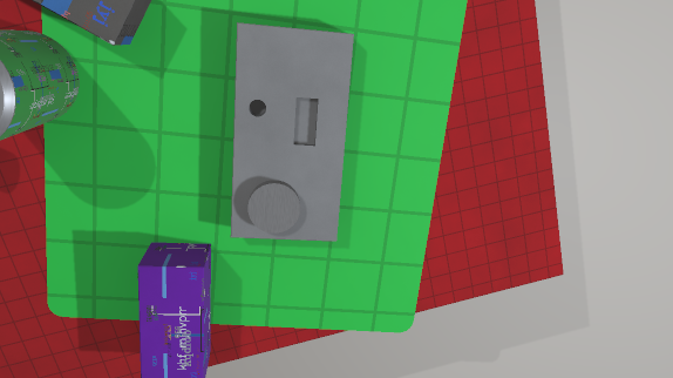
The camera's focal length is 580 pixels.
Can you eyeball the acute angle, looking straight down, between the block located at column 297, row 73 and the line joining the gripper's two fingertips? 85°
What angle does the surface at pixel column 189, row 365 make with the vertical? 90°
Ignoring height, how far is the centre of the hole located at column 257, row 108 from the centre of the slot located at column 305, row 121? 3.7 cm
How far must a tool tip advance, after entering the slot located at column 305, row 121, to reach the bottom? 0.6 cm
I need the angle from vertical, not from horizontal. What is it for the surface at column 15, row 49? 0°
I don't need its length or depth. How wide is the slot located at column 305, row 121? 1.7 cm
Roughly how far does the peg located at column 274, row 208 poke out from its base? 1.1 cm
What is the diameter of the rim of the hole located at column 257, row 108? 1.3 cm
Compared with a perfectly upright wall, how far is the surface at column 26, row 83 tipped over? 0°
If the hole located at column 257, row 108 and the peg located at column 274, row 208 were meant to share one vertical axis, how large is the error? 7.6 cm
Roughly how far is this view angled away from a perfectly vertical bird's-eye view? 16°
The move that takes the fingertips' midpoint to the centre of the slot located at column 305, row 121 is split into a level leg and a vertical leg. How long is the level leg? 2.1 cm
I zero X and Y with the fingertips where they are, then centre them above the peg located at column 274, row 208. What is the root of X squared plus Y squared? 4.9 cm
